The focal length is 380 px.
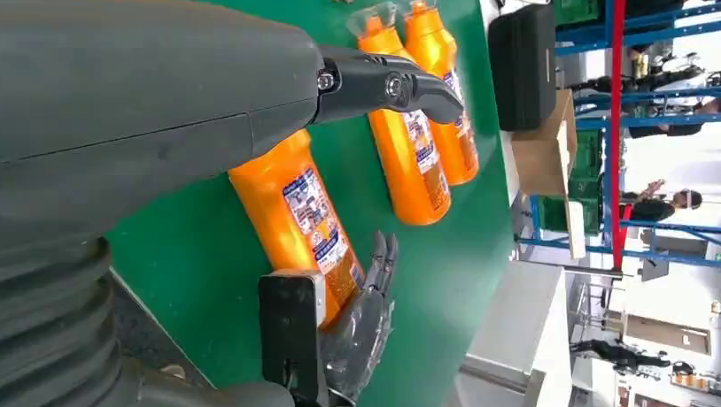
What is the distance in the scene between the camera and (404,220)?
0.54m

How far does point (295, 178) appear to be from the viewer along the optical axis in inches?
13.18

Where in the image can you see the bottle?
(298, 218)

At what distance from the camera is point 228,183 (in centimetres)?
34.8

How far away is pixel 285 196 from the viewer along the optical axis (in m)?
0.33

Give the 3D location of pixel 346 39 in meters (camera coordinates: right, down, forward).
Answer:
(-0.016, -0.198, 0.456)

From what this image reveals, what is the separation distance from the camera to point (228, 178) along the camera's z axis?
34.8cm

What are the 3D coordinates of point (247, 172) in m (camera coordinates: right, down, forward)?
(-0.094, -0.026, 0.320)

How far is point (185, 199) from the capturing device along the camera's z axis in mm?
318

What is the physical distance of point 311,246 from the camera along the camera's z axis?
348mm

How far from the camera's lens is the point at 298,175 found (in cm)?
33.7
